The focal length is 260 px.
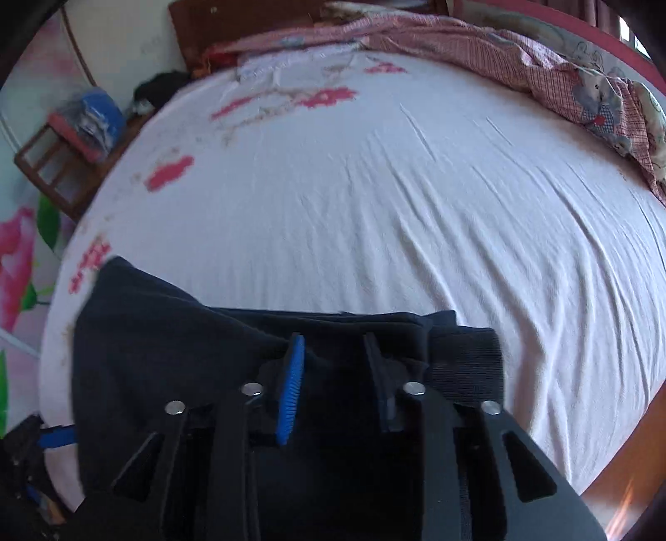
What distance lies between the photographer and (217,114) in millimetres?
428

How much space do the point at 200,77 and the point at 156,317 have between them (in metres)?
1.30

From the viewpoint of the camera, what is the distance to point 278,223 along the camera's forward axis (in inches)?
8.63

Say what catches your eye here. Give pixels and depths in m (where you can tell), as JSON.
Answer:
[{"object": "wooden stool", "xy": [63, 162]}, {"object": "pants", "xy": [208, 354], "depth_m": 0.146}]

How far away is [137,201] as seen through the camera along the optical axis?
1.001ft

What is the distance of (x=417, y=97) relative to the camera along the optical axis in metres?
0.33

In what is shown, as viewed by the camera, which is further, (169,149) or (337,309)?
(169,149)

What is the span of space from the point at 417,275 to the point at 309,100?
1.225ft

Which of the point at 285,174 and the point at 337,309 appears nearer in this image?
the point at 337,309

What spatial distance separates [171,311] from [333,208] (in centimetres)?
15.7

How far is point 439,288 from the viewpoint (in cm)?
16.7

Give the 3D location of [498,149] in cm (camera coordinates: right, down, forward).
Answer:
(20.2, -16.0, 23.8)

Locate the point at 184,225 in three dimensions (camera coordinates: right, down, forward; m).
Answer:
(-0.164, -0.060, 0.245)

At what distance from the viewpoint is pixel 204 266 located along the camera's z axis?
210 millimetres

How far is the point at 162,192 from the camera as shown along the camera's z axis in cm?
29.7

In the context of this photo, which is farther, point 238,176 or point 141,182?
point 141,182

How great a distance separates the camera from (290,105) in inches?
14.42

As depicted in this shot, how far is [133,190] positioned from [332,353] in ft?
1.48
